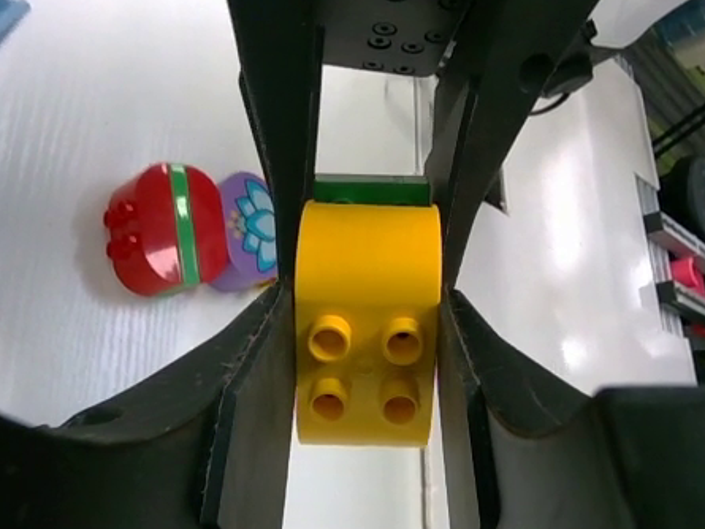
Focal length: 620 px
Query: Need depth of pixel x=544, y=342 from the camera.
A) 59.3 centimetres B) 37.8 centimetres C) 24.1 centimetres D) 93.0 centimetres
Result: A
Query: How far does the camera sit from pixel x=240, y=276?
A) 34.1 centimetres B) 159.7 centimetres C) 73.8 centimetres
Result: A
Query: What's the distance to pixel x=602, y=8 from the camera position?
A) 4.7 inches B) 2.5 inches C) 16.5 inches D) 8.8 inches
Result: C
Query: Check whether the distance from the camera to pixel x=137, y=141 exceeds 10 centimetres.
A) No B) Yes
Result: B
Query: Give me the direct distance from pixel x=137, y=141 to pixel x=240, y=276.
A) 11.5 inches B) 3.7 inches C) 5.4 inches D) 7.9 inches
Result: B
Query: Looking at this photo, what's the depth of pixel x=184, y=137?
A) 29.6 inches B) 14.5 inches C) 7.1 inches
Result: B
